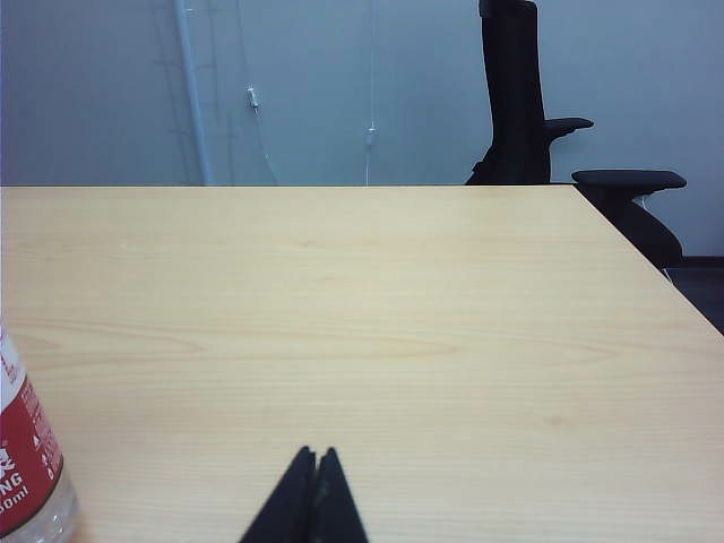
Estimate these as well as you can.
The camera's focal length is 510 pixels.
camera distance: pixel x=100, y=419 less than pixel x=510, y=487? Return a boolean.
false

pixel x=337, y=408 vs pixel x=53, y=198, which is further away
pixel x=53, y=198

What's the distance to pixel x=291, y=350 from the camera position?
roughly 38.5 cm

